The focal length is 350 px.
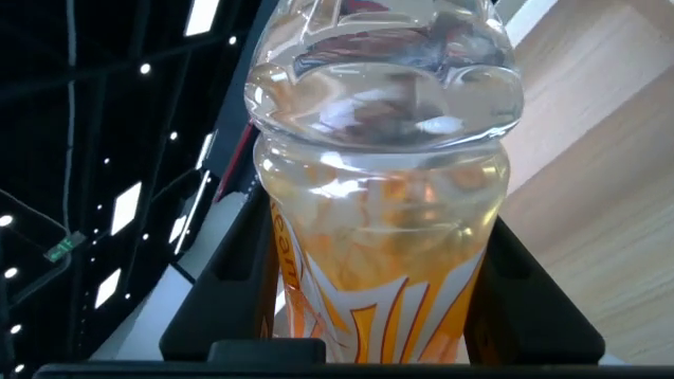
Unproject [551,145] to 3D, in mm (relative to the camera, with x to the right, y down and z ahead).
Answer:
(268, -55, 431)

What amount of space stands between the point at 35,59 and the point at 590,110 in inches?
106.27

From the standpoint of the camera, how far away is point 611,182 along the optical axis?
0.334 meters

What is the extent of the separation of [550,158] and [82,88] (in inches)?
109.76

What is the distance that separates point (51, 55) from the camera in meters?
2.055

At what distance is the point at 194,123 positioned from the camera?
343.9 centimetres

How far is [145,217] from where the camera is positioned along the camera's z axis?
3612 mm

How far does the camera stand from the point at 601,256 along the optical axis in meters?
0.296

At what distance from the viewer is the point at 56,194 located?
101.61 inches

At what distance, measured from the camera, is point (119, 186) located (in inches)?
120.89

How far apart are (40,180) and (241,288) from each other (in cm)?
311.4

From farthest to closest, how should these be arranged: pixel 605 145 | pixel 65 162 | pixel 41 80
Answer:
1. pixel 65 162
2. pixel 41 80
3. pixel 605 145

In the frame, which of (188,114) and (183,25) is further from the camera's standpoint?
(188,114)

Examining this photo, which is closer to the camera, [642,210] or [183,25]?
[642,210]

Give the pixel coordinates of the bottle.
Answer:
(385, 211)

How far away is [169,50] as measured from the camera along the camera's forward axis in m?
2.707

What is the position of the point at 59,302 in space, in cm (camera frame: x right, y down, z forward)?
(-257.6, 104.9, 320.5)

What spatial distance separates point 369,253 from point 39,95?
2.802m
